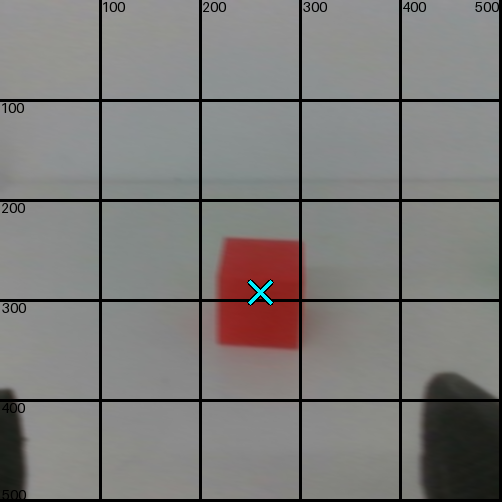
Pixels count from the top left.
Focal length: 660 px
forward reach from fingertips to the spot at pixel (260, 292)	27 cm
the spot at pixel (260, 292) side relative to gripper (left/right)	Right
